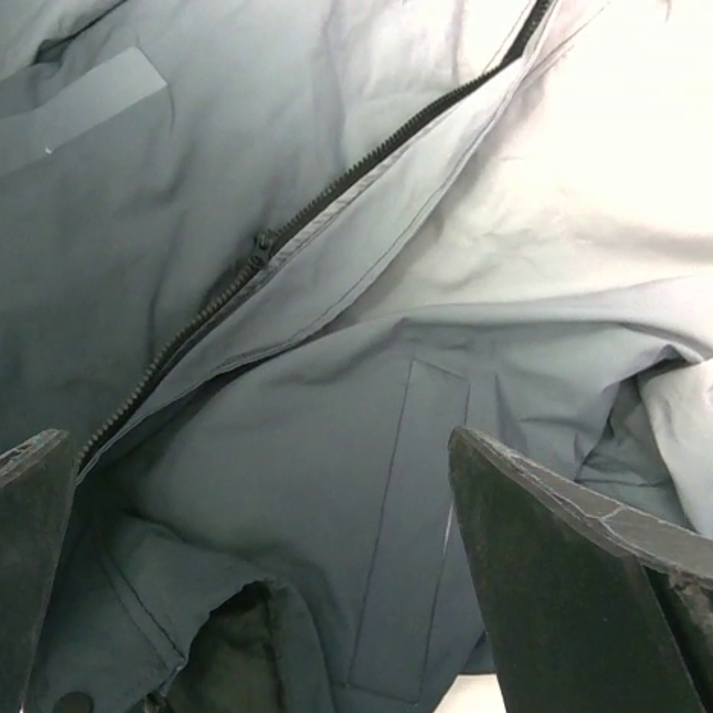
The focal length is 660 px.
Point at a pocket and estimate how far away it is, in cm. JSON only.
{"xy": [389, 663], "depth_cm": 28.1}
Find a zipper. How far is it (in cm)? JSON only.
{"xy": [271, 239], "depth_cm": 35.6}
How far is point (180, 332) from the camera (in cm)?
34.6
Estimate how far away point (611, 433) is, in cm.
36.6
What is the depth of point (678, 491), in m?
0.332
